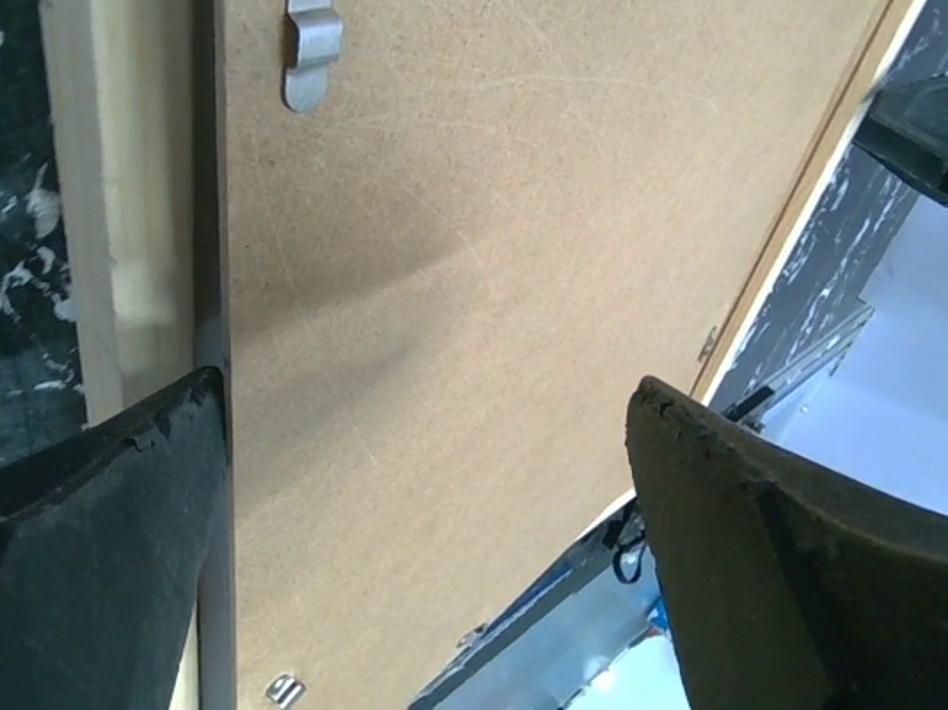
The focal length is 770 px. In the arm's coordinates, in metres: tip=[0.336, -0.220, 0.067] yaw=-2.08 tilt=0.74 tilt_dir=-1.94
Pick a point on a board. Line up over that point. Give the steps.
Board: at (537, 178)
Going straight down, the gripper lands at: (331, 296)
Gap right in the image: about 0.070 m
Gap up in the image: about -0.006 m, ignoring height (the point only appears above the landing spot because of the viewpoint)
Image right, in the arm's axes = (cos(yaw), sin(yaw)) = (cos(-2.08), sin(-2.08)) = (-0.487, -0.873)
Image up, in the arm's axes = (-sin(yaw), cos(yaw)) = (0.873, -0.487)
Move = gap right * image right + gap up * image up = 0.070 * (-0.487, -0.873) + (-0.006) * (0.873, -0.487) = (-0.039, -0.058) m
New position = tip + move = (0.336, -0.220) + (-0.039, -0.058) = (0.297, -0.278) m
Length of the move = sqrt((-0.039)^2 + (-0.058)^2) = 0.070 m
Lined up before moving (within 0.02 m)? 0.070 >= 0.02, so no
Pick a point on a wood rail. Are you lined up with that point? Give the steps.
Wood rail: at (102, 125)
Going straight down, the gripper lands at: (331, 296)
Gap right in the image: about -0.033 m
Gap up in the image: about 0.055 m
Image right, in the arm's axes = (cos(yaw), sin(yaw)) = (cos(-2.08), sin(-2.08)) = (-0.487, -0.873)
Image up, in the arm's axes = (-sin(yaw), cos(yaw)) = (0.873, -0.487)
Move = gap right * image right + gap up * image up = -0.033 * (-0.487, -0.873) + 0.055 * (0.873, -0.487) = (0.064, 0.002) m
New position = tip + move = (0.336, -0.220) + (0.064, 0.002) = (0.400, -0.218) m
Length of the move = sqrt(0.064^2 + 0.002^2) = 0.064 m
Lined up (within 0.02 m)? 0.064 >= 0.02, so no
